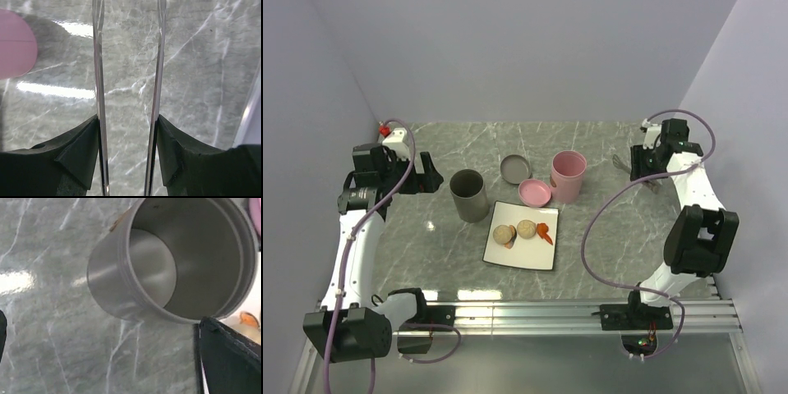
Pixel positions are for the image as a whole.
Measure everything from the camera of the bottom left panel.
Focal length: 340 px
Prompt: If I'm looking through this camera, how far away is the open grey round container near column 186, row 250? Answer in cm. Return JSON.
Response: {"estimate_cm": 36.1}

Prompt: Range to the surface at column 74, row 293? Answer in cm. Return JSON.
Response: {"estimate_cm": 37.2}

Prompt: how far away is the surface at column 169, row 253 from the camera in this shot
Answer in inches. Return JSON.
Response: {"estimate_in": 15.7}

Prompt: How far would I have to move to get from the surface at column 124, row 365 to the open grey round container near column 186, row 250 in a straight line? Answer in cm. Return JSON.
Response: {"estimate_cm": 14.4}

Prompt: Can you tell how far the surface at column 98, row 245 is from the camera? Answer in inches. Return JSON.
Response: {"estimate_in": 14.2}

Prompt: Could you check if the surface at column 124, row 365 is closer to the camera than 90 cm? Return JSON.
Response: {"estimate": true}

